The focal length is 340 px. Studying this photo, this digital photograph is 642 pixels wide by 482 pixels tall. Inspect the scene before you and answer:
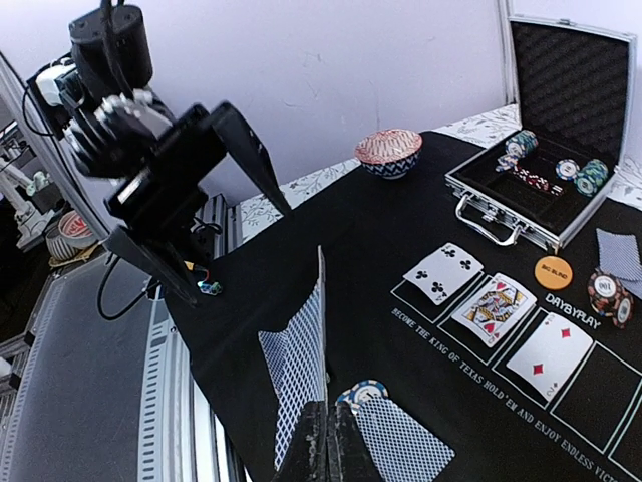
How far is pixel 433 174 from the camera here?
547 mm

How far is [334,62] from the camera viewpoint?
23.90 inches

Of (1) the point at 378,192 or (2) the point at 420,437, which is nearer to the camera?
(2) the point at 420,437

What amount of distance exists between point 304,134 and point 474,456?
62.8 cm

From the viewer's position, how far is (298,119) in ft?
2.177

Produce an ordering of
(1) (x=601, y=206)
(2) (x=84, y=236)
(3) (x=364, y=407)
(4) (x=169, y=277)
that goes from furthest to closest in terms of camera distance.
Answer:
(2) (x=84, y=236) → (1) (x=601, y=206) → (3) (x=364, y=407) → (4) (x=169, y=277)

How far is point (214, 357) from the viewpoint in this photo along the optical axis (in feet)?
1.242

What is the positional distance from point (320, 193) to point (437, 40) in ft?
1.370

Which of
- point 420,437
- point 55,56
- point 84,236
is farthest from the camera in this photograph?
point 84,236

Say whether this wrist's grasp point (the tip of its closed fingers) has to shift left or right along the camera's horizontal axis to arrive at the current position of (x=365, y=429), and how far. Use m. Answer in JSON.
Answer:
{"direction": "right", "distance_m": 0.038}

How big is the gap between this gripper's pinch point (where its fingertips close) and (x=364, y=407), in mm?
230

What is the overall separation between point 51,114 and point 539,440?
0.721 m

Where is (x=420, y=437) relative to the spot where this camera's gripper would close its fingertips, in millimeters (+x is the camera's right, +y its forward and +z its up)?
(86, 169, -125)

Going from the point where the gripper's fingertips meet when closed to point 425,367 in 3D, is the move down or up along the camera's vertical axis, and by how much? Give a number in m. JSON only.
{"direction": "down", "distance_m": 0.077}

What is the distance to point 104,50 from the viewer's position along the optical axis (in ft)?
0.570

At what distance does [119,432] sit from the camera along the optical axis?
0.347 metres

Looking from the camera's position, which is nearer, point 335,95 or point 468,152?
point 468,152

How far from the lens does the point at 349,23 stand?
0.563m

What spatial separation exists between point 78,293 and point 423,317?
704 millimetres

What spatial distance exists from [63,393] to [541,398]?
67.0 centimetres

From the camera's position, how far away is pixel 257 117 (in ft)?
2.110

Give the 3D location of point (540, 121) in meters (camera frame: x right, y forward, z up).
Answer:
(0.375, 0.484, 0.203)

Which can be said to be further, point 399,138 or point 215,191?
point 215,191

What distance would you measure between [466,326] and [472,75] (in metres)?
0.608

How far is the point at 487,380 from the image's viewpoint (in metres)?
0.288

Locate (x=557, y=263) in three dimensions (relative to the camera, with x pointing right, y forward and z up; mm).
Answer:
(283, 345, -30)

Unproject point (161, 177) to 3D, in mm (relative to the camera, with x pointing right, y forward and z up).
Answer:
(-111, 214, 42)
